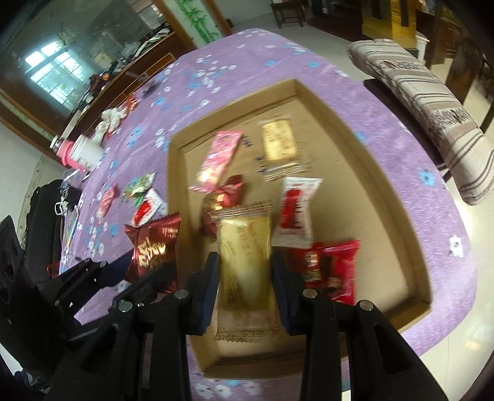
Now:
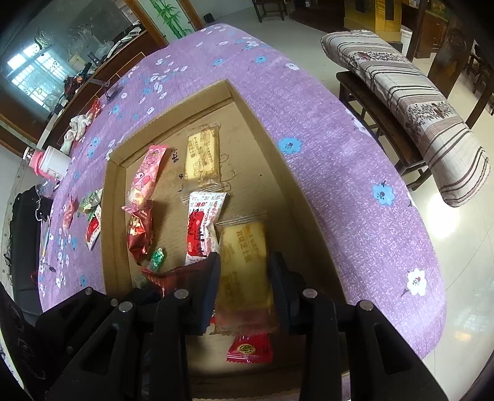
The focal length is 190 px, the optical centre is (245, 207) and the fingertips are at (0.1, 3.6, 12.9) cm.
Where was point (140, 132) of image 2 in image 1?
[207, 118]
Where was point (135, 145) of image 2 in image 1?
[200, 130]
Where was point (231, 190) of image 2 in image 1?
[314, 171]
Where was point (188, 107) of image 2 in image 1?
[258, 99]
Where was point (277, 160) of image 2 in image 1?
[357, 148]
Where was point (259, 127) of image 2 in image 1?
[337, 121]
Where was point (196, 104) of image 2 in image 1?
[264, 98]
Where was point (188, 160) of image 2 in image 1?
[267, 144]
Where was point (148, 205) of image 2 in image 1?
[234, 180]
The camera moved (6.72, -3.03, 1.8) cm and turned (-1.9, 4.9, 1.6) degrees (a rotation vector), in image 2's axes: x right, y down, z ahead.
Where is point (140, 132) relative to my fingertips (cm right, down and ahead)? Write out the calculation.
Same point in image 1: (207, 118)
Lens distortion: too large to triangulate
Depth ≈ 21.4 cm
Right of the camera ≈ -14.3 cm
Down from the camera ≈ -10.1 cm
From the fingertips = (right, down, depth) − fingertips = (-14.3, -10.1, 21.4) − (0.1, 3.6, 12.9) = (-14.4, -13.7, 8.5) cm
Is that point where the fingertips would close? no
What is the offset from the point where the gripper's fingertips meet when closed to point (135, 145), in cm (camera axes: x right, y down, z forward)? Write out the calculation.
Same point in image 1: (200, 130)
Lens distortion: too large to triangulate
Depth ≈ 22.8 cm
Right of the camera ≈ -15.8 cm
Down from the camera ≈ -8.8 cm
From the fingertips = (right, down, depth) − fingertips = (-15.8, -8.8, 22.8) − (0.1, 3.6, 12.9) = (-15.9, -12.4, 9.9) cm
Is that point where the fingertips would close? no
